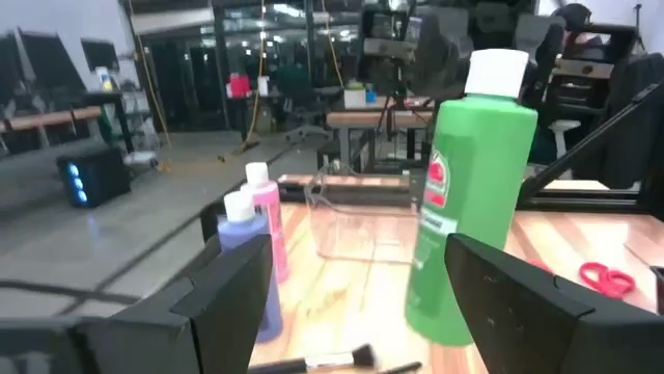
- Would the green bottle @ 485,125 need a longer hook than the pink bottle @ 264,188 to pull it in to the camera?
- No.
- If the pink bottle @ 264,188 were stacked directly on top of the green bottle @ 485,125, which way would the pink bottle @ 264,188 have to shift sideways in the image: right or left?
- Right.
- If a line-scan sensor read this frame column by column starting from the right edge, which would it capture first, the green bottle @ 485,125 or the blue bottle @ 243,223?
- The green bottle.
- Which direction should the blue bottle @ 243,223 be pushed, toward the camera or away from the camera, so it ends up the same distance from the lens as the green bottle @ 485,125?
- Toward the camera.
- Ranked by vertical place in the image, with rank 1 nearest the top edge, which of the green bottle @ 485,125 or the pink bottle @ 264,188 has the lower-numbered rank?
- The green bottle.
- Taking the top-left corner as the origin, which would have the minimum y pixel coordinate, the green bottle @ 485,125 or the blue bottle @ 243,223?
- The green bottle.
